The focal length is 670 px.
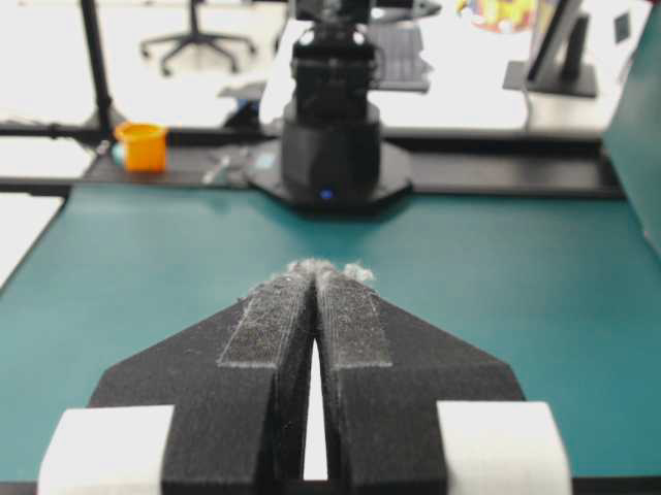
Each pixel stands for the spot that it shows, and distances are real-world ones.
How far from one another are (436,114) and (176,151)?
16.57 inches

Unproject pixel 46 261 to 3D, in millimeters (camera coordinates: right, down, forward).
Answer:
(-284, 4, 683)

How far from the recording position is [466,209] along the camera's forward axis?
32.23 inches

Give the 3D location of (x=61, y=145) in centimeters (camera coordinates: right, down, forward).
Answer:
(-37.8, -15.9, 95.7)

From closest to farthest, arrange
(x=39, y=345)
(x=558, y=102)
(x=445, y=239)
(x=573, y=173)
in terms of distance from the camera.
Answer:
(x=39, y=345), (x=445, y=239), (x=573, y=173), (x=558, y=102)

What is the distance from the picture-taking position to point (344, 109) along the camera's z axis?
73.3 cm

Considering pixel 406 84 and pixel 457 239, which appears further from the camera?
pixel 406 84

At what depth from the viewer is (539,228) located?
786mm

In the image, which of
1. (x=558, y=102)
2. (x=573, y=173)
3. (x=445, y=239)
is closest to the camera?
(x=445, y=239)

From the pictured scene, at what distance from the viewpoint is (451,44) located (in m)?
1.48

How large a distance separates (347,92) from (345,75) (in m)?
0.02

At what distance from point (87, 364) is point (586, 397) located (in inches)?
16.10

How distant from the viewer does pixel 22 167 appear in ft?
2.91

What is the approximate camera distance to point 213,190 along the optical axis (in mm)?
839

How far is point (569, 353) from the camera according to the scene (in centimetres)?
58.9

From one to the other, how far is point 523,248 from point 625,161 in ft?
0.66

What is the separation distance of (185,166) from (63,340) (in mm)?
375

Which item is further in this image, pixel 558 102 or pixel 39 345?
pixel 558 102

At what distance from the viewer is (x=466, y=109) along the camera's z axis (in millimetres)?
1110

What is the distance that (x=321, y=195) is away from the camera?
0.79m

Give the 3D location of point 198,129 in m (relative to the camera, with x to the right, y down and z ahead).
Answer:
(-0.185, -0.186, 0.974)

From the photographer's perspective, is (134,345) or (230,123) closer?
(134,345)

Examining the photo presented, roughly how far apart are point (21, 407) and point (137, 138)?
0.42 meters
